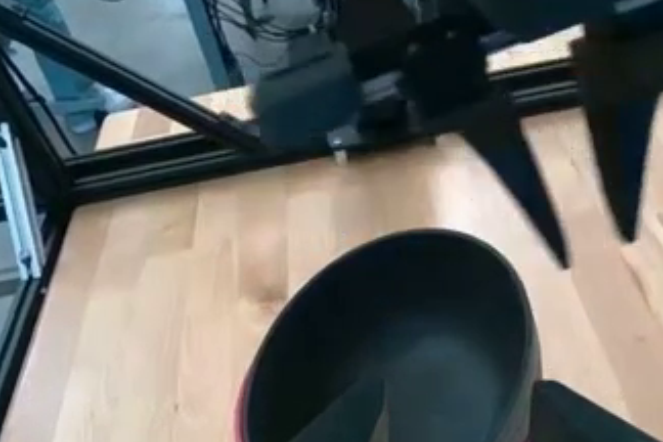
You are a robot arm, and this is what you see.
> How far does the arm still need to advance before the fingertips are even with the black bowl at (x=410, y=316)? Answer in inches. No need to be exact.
Approximately 9 in
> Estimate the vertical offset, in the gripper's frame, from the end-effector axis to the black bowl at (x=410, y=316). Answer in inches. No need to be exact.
3 in down
